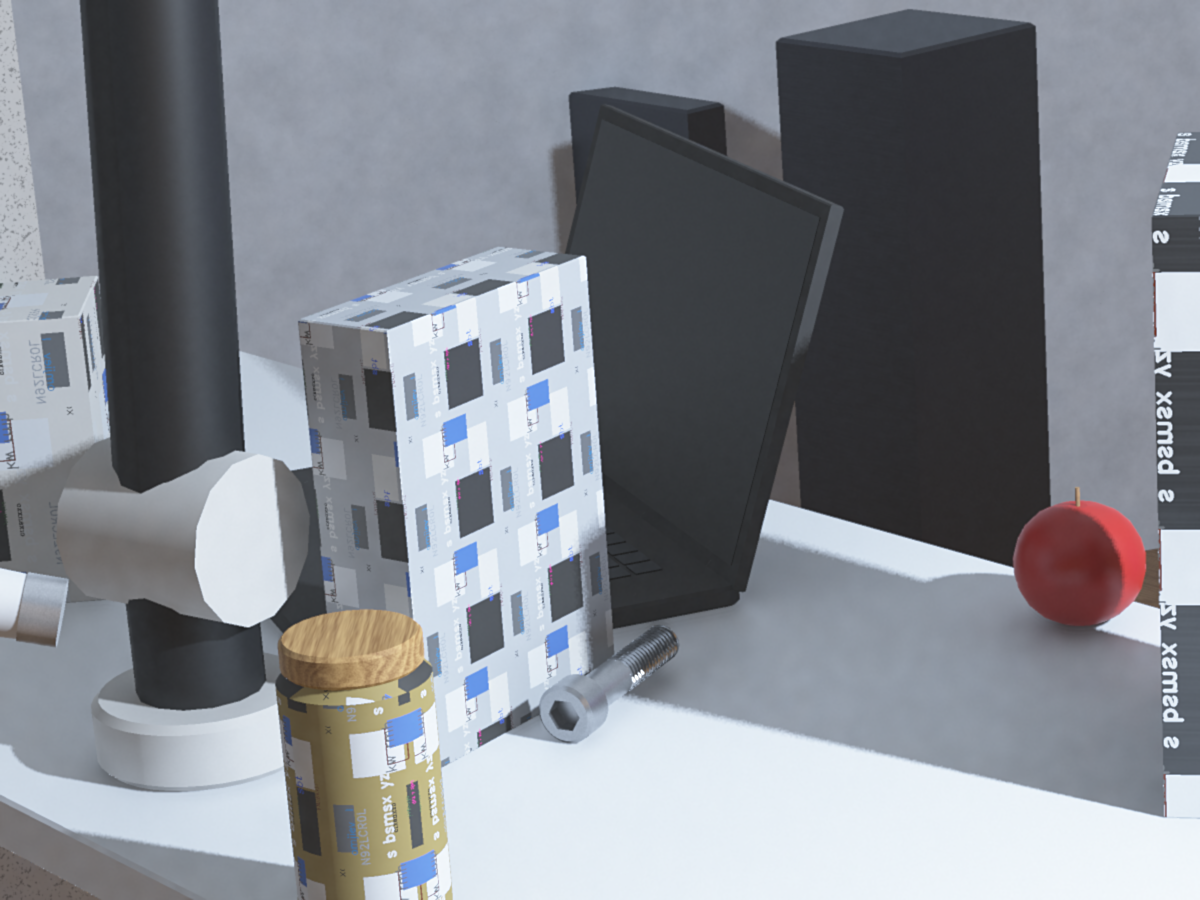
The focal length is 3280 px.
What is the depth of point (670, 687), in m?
1.708
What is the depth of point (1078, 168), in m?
4.300
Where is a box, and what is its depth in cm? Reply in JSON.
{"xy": [46, 412], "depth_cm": 187.1}
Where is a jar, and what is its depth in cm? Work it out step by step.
Location: (362, 759)
Opposite edges: (284, 765), (439, 751)
Apparent size = sqrt((439 - 284)^2 + (765 - 751)^2) = 156 px
Real size ≈ 6.8 cm
Distance from the camera = focal length * real size / apparent size = 3280 * 6.8 / 156 = 143.0 cm
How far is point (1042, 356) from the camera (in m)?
3.365
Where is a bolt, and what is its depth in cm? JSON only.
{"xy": [604, 685], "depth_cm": 165.8}
